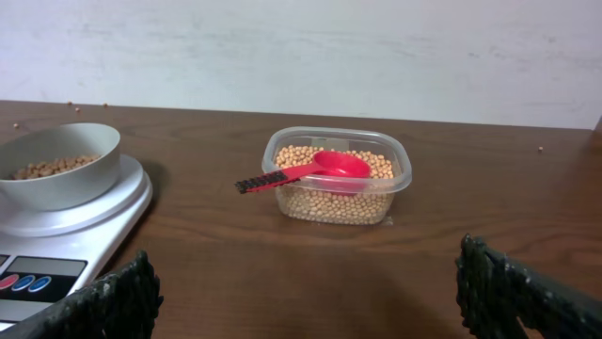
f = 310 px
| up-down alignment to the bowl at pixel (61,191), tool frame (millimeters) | down by 64 |
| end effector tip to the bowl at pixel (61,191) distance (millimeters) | 285 |
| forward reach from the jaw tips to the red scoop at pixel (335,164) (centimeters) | 24.0 |
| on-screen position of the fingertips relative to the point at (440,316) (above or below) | above |
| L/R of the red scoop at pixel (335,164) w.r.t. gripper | right |
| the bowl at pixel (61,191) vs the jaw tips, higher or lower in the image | higher |
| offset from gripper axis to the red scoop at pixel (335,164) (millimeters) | right by 40, down by 66 |
